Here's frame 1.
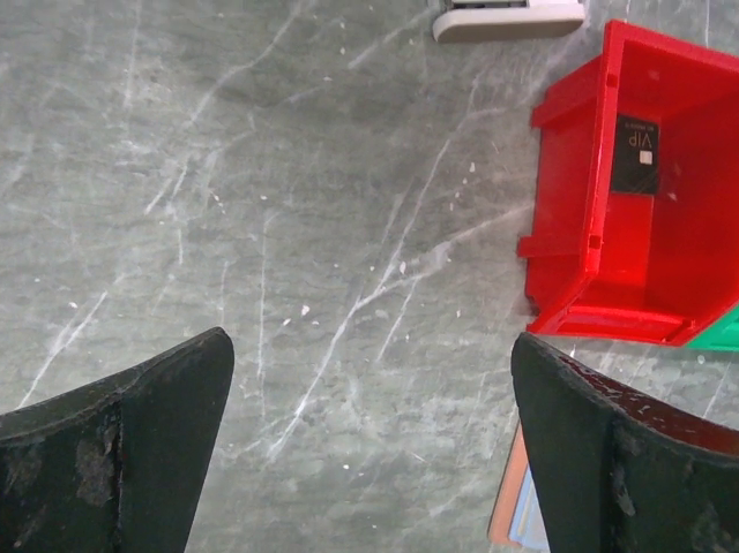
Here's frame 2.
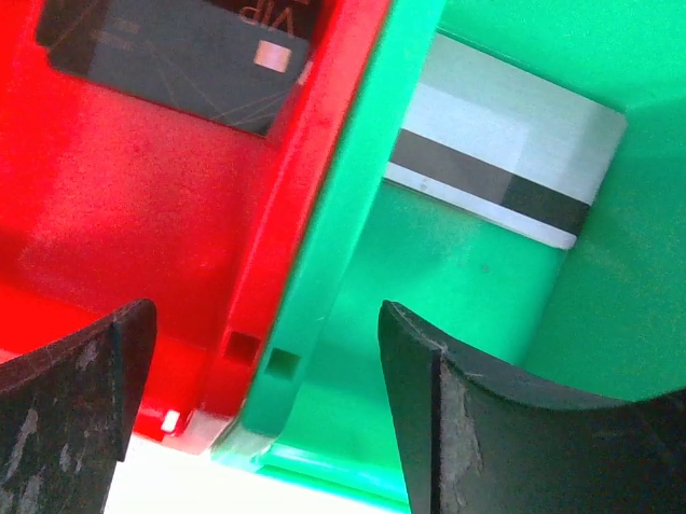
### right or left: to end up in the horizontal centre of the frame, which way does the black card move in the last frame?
right

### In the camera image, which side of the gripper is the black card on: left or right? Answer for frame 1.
right

